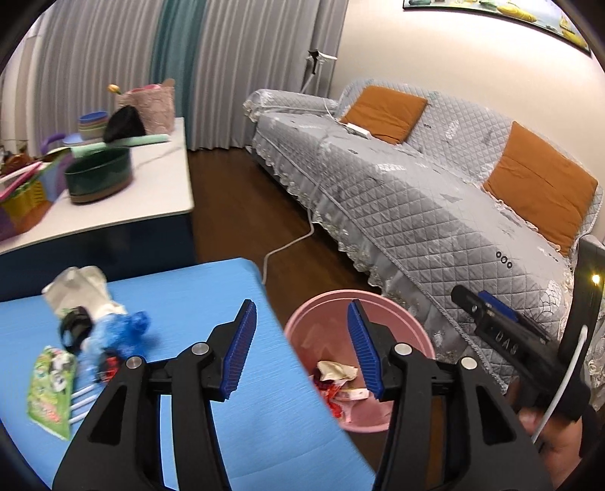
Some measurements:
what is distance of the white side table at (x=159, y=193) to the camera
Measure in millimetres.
That's 310 millimetres.
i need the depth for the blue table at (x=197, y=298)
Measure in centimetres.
The camera is 29.2 centimetres from the blue table at (x=197, y=298).
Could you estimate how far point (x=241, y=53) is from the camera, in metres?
1.434 metres from the camera.
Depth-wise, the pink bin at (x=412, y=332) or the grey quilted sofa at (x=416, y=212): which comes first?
The pink bin is in front.
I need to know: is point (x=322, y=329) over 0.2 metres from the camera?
yes
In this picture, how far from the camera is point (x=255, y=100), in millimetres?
Its depth is about 1400 millimetres.
